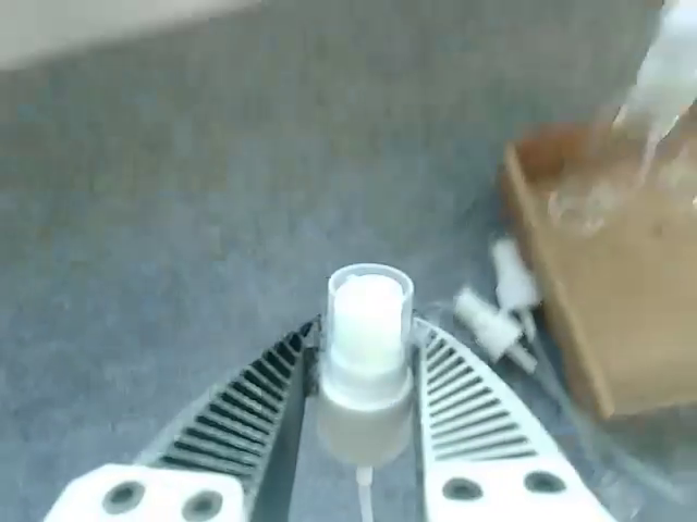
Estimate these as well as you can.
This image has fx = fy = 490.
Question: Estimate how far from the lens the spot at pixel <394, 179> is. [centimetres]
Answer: 33.2 cm

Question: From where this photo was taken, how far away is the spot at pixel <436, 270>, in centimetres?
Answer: 31.0 cm

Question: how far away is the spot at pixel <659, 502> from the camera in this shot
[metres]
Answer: 0.256 m

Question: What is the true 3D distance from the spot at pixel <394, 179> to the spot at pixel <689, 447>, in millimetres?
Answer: 227 mm

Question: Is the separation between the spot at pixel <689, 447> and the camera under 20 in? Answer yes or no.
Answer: yes

